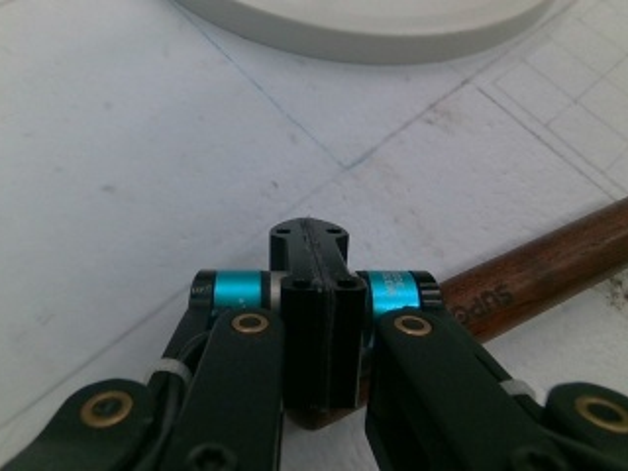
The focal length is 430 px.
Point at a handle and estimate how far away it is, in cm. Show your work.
Pixel: (564, 252)
Edge pixels: (554, 233), (582, 289)
Span in pixels = sqrt((582 - 554)^2 + (289 - 233)^2) = 63 px
Physical span: about 1.7 cm
Distance from the camera = focal length * physical span / span in pixels = 430 * 1.7 / 63 = 11.6 cm
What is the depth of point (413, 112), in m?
0.14
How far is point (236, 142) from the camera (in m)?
0.14
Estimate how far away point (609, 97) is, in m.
0.15
